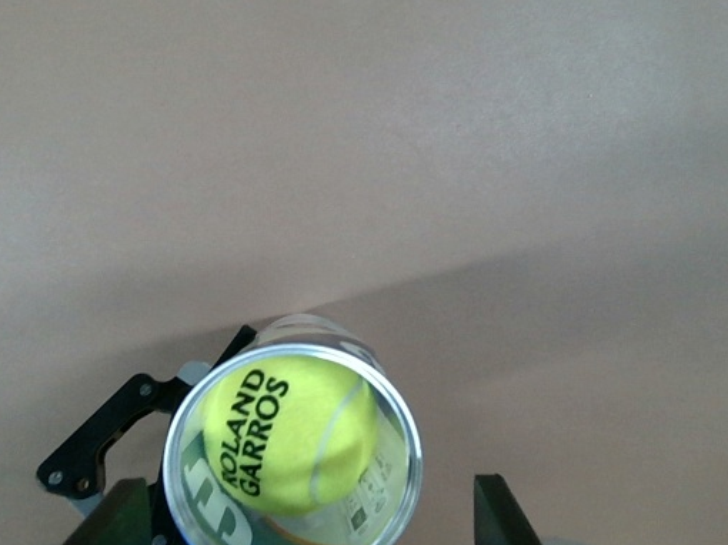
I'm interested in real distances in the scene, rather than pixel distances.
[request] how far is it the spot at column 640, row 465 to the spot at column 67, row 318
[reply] 16 in
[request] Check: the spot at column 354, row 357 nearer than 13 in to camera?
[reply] yep
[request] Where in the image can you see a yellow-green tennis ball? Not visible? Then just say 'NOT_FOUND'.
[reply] column 289, row 425
